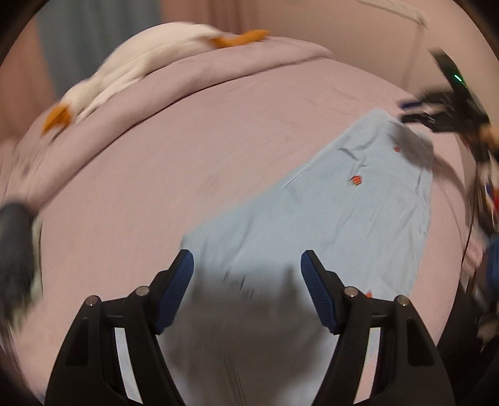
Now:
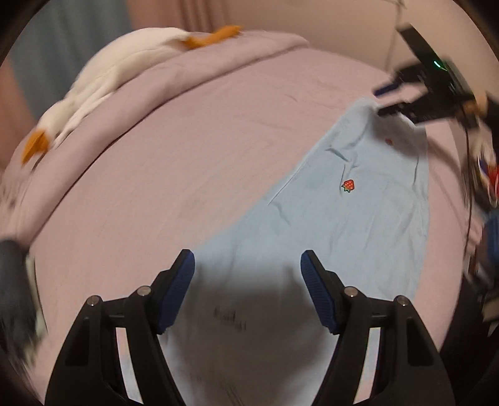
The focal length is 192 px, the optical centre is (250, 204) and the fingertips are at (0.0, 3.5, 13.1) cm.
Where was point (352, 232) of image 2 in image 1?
[357, 220]
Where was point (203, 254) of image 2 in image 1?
[218, 225]
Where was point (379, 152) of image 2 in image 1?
[387, 156]
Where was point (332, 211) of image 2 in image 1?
[340, 200]
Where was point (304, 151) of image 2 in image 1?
[318, 149]
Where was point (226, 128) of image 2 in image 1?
[248, 122]
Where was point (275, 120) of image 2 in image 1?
[293, 119]
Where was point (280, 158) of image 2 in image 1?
[296, 151]
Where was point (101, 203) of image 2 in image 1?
[119, 177]
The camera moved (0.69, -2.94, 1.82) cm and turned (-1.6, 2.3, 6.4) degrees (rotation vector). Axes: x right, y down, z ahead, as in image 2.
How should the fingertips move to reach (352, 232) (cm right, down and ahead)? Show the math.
In image 1: (357, 220)
Lens distortion: too large to triangulate
Depth by eye ≈ 17.6 cm
Right of the camera ≈ 10.5 cm
Down from the camera ≈ 2.9 cm
Offset = (right, down, depth) − fingertips = (10.5, 2.9, 17.6) − (0.0, 3.5, 13.1) = (10.5, -0.6, 4.5) cm
Between the fingers? no
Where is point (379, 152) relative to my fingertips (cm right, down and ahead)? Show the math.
In image 1: (387, 156)
Lens distortion: too large to triangulate
Depth by eye ≈ 24.1 cm
Right of the camera ≈ 20.1 cm
Down from the camera ≈ -8.0 cm
Offset = (right, down, depth) − fingertips = (20.1, -8.0, 24.1) − (0.0, 3.5, 13.1) = (20.1, -11.5, 11.0) cm
Between the fingers? no
